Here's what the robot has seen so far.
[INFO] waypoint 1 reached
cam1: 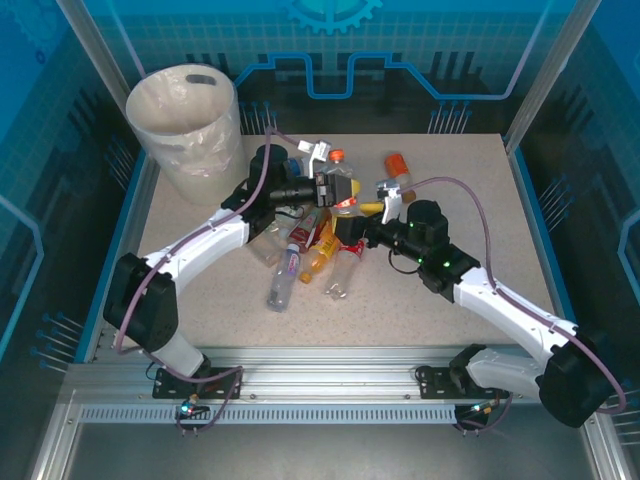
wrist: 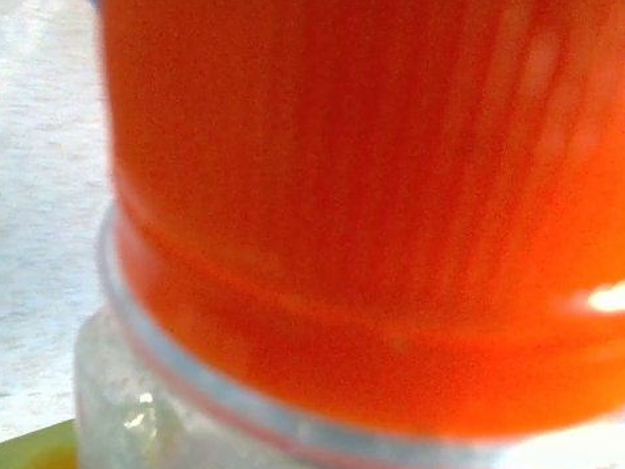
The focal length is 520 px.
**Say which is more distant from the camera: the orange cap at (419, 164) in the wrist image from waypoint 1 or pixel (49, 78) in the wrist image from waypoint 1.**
Pixel (49, 78) in the wrist image from waypoint 1.

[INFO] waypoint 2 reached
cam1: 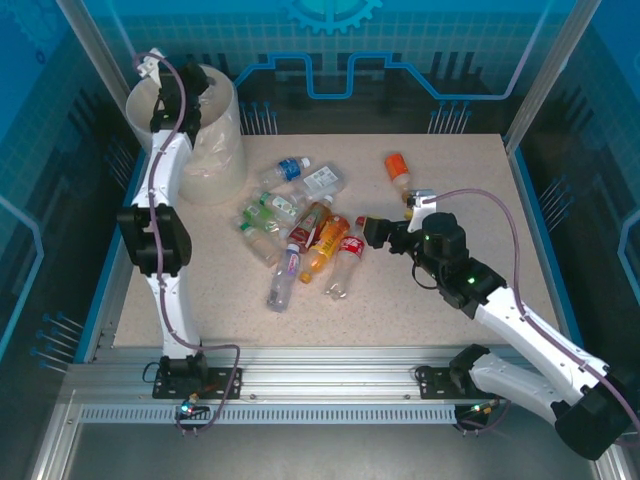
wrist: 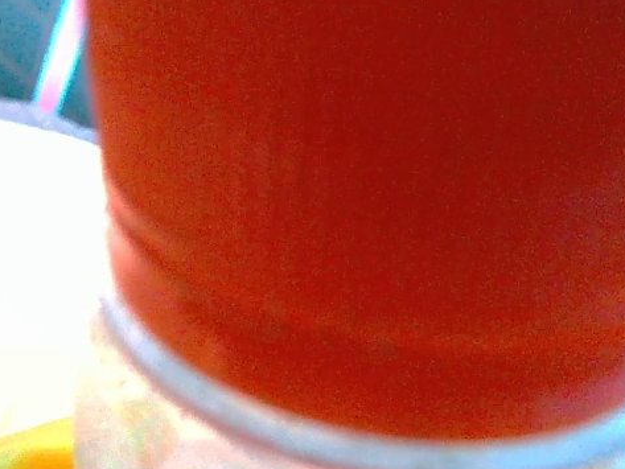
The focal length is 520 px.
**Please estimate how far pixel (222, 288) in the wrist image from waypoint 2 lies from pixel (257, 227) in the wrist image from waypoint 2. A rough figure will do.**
Around 0.02 m.

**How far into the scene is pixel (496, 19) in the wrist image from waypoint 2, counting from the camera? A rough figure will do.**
Around 0.12 m.

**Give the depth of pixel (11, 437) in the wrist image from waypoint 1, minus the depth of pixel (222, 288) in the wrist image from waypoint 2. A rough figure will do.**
0.19 m.

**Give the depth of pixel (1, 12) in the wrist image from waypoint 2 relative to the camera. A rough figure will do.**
Around 0.25 m.

